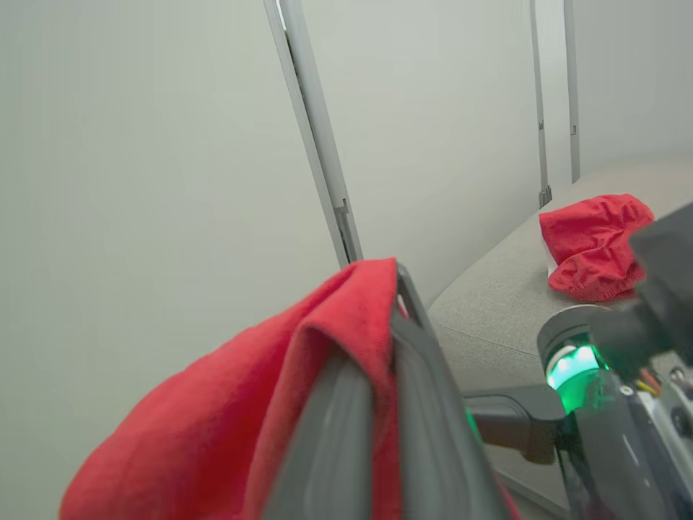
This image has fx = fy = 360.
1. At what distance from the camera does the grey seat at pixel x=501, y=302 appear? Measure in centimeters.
50.9 centimeters
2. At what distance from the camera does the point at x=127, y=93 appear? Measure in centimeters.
50.5 centimeters
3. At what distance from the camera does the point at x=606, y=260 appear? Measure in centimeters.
40.4 centimeters
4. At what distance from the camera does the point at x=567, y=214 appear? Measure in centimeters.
44.5 centimeters
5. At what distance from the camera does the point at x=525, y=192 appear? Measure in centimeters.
136.4 centimeters
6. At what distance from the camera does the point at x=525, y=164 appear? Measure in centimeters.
133.2 centimeters
